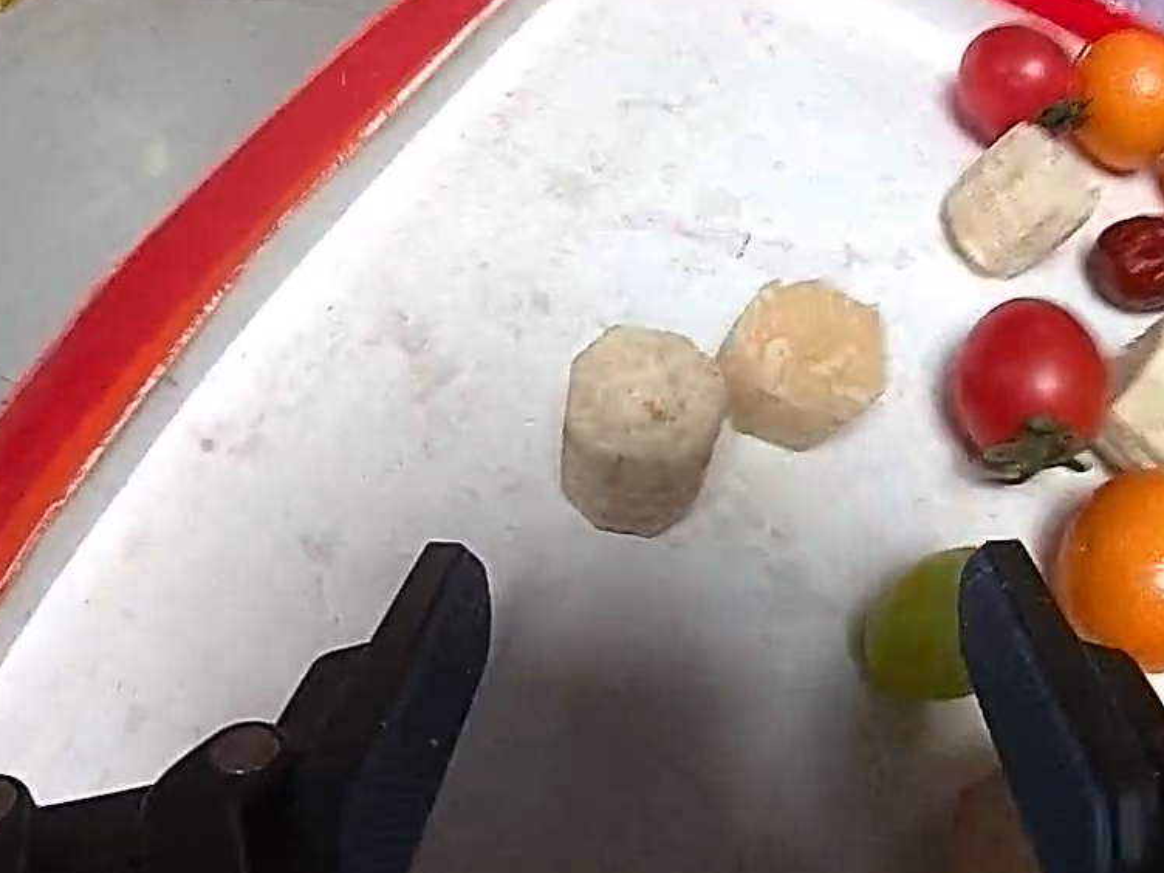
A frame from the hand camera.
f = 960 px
Q1. From the camera's perspective, is 'to the right of the pale beige chunk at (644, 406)' a wrong description of where the tomato at (1031, 370) is?
A1. no

Q2. A box must be placed so both the small green-yellow round fruit at (910, 636) and the dark fruit at (1143, 267) are to its right in the image. Which one should it sit just beside, the dark fruit at (1143, 267) or the small green-yellow round fruit at (910, 636)?
A2. the small green-yellow round fruit

Q3. Which is safer from a crop that removes the bottom part of the photo, the dark fruit at (1143, 267) or the pale beige chunk?
A3. the dark fruit

Q4. If the photo were rotated 180 degrees, which side of the pale beige chunk would the small green-yellow round fruit at (910, 636) be on, right or left?
A4. left

Q5. If the tomato at (1031, 370) were pushed sideways toward the image's nearest edge, would it go right or left?
A5. right

Q6. In a per-half count of items, which half's total, right or left, does the dark fruit at (1143, 267) not add to?
A6. left

